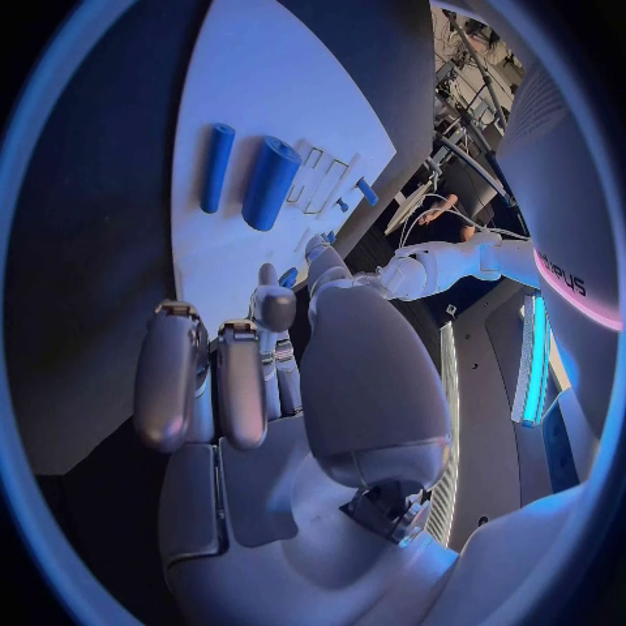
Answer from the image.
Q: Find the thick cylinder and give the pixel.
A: (x=270, y=183)
